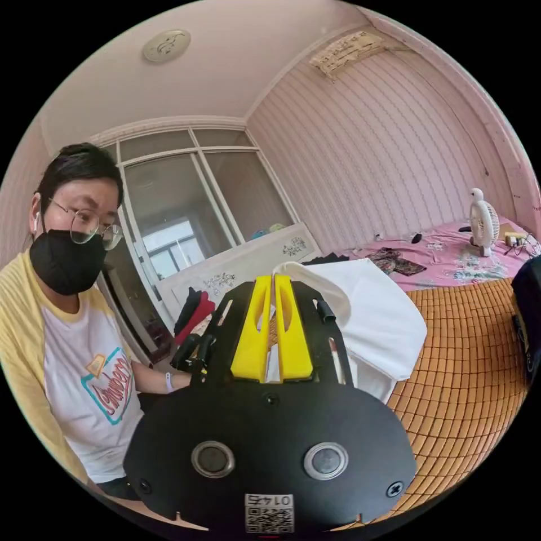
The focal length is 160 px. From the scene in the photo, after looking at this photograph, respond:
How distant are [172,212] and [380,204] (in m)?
1.999

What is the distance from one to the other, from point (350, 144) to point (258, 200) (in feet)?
4.096

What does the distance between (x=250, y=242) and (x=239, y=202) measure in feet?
1.913

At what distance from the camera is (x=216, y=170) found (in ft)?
5.036

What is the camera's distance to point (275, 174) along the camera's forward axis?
1909 mm

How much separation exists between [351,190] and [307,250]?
858 millimetres

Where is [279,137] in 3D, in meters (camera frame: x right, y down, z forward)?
(0.106, -1.768, 1.569)

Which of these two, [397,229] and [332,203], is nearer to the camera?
[397,229]

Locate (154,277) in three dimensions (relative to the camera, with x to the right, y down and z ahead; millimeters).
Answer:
(-955, 11, 1089)

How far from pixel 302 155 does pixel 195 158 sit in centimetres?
124.0

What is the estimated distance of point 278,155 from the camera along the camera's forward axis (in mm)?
1730

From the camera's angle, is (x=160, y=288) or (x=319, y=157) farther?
(x=319, y=157)

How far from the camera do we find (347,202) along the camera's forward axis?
147.8 centimetres

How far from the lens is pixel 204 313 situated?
79.4cm

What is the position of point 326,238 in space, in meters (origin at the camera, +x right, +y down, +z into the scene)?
(0.684, -0.473, 1.866)

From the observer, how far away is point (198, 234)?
1.355 m

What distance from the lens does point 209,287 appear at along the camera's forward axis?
4.048 feet

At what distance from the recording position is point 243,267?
4.664ft

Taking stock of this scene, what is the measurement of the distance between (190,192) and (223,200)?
36.2cm

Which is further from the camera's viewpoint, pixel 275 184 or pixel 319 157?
pixel 275 184

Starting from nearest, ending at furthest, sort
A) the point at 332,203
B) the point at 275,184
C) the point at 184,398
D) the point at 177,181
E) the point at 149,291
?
the point at 184,398, the point at 149,291, the point at 177,181, the point at 332,203, the point at 275,184

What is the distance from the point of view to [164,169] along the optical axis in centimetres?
120.4

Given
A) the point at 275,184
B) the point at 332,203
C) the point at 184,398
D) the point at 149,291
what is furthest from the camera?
the point at 275,184
